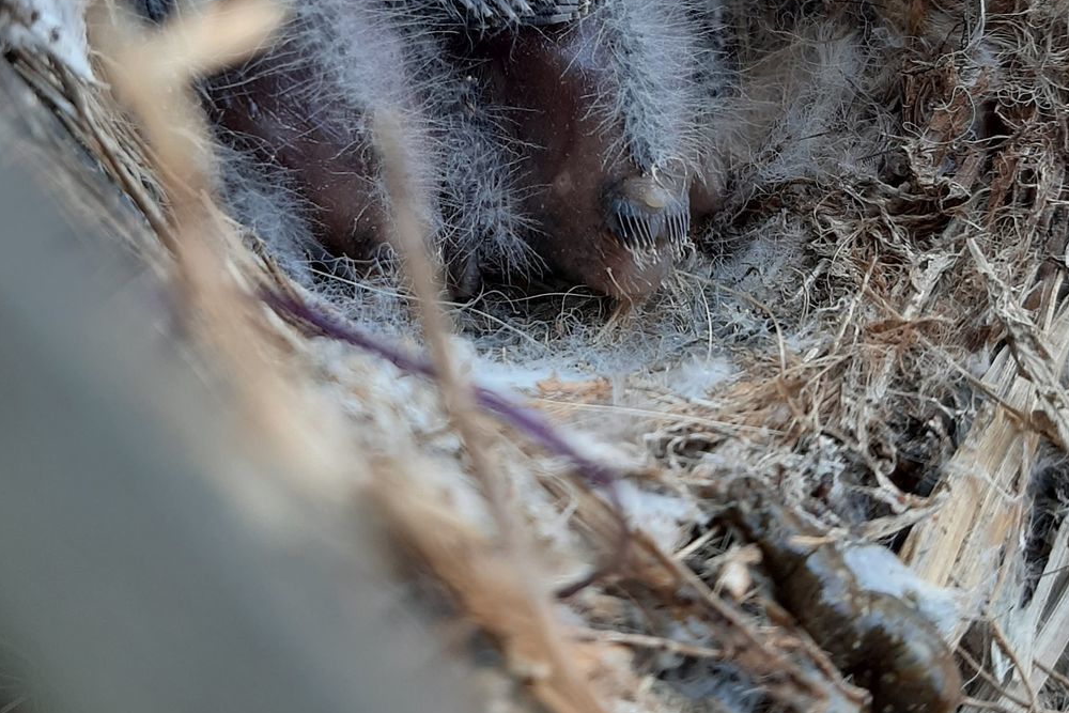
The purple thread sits 14.5 cm from the camera.
